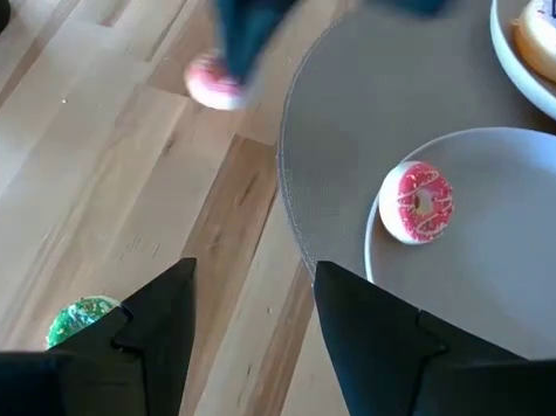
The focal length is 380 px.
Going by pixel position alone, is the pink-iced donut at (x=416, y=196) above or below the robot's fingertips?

above

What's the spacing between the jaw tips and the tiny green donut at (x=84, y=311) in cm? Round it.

15

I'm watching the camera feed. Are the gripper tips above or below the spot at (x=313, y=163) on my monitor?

below

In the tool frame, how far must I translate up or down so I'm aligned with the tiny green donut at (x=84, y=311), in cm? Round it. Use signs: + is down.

7

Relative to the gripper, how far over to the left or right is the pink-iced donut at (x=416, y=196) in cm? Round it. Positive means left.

-10

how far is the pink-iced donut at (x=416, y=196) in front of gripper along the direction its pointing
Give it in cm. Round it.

12

